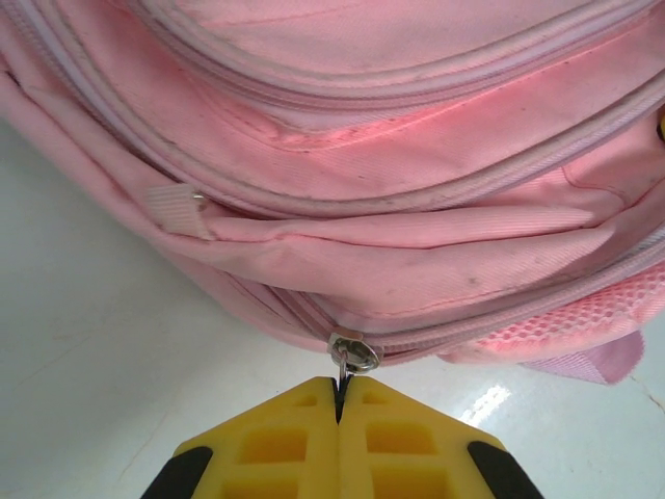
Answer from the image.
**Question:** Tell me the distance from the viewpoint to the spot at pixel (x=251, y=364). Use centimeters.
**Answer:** Estimated at 16.3 cm.

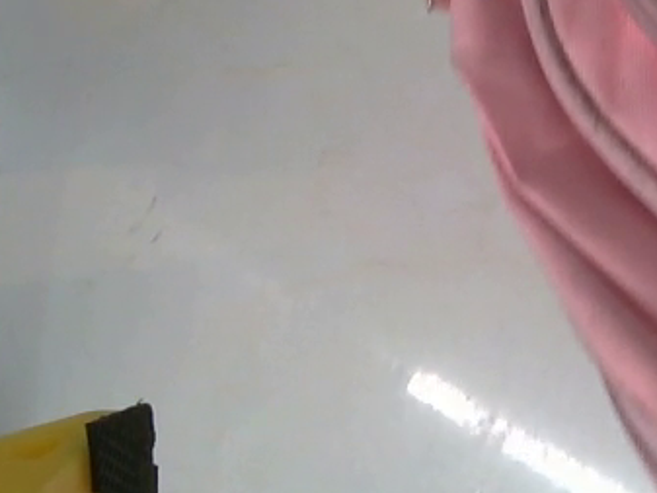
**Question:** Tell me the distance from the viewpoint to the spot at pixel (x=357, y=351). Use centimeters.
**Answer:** Estimated at 29.3 cm.

